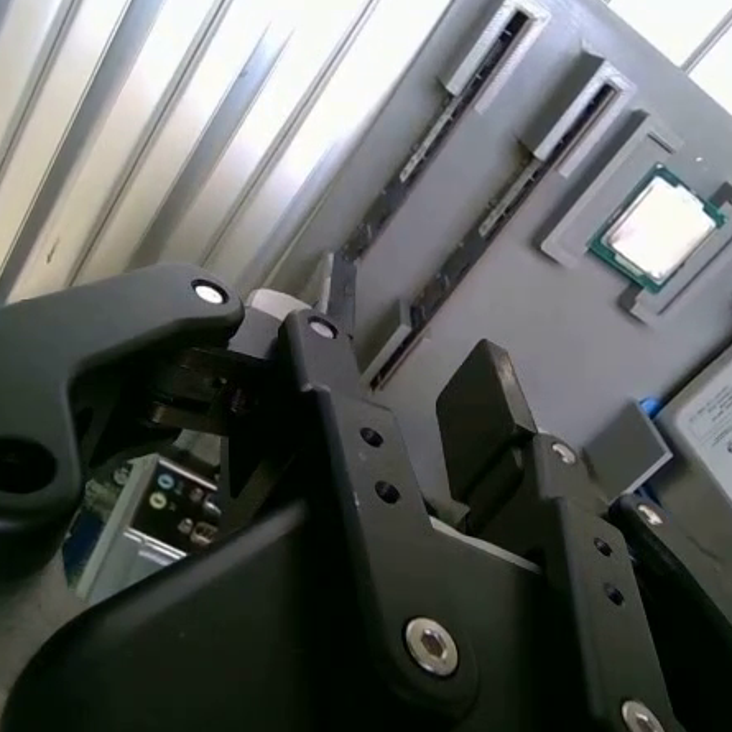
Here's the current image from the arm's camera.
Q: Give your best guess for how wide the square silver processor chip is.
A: 3.3 centimetres
